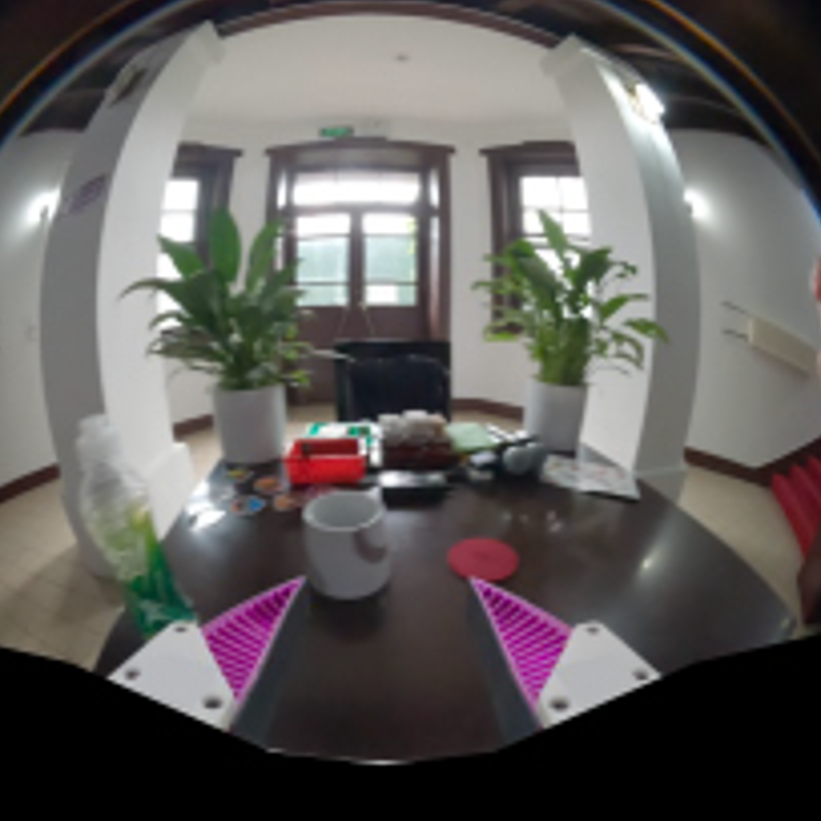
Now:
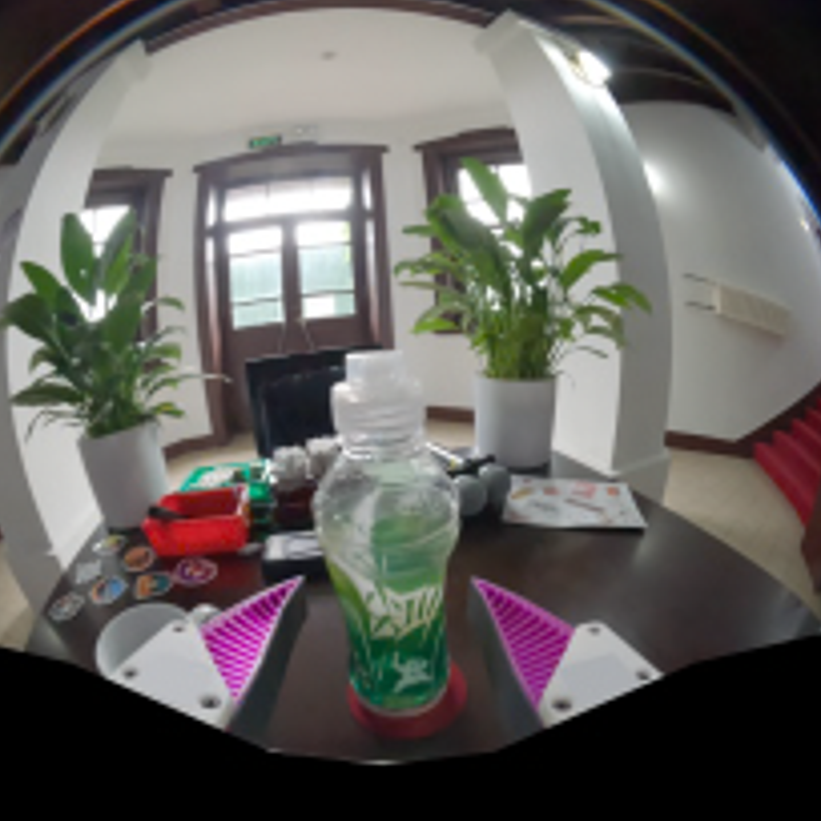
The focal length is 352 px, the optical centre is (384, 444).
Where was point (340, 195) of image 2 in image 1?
[407, 190]
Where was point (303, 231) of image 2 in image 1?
[370, 220]
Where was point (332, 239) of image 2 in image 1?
[397, 231]
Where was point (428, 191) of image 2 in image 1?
[492, 195]
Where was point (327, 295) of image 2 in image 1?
[390, 284]
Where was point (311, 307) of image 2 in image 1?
[374, 294]
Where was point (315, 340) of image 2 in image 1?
[376, 325]
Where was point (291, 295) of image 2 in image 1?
[355, 281]
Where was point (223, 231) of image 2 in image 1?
[292, 214]
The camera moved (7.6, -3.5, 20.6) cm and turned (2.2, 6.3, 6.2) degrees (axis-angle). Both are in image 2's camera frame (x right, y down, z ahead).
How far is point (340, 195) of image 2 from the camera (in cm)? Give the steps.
Same point in image 1: (407, 190)
Lens distortion: too large to triangulate
Depth by eye ≈ 300.8 cm
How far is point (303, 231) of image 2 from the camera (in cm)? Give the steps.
Same point in image 1: (370, 220)
Lens distortion: too large to triangulate
Depth by eye ≈ 307.8 cm
